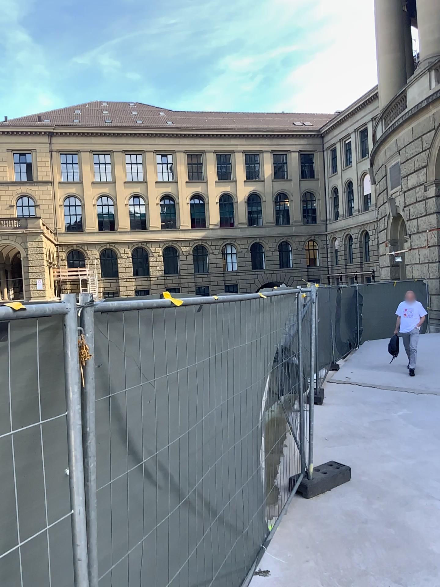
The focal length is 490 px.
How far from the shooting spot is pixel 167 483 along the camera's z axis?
7.68 feet

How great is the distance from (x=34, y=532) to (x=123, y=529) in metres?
0.31

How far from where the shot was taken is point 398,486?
4582mm

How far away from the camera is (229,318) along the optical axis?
2.95m

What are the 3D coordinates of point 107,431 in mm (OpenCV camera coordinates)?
(-458, 593, 2006)

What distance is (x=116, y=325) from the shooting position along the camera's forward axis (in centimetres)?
182

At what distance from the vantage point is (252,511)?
11.8 feet

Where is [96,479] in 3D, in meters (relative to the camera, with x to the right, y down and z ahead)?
(-0.49, 0.77, 1.95)

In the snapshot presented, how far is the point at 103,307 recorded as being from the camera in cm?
167

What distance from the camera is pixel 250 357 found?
3.82 m

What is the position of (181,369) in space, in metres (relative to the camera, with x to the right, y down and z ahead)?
(-0.19, 0.41, 2.45)

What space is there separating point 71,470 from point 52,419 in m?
0.20

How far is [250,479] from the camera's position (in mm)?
3701

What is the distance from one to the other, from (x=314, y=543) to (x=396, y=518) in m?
0.82

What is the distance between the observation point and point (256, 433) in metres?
4.05

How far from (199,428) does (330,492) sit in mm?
2144

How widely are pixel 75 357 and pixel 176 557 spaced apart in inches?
64.1
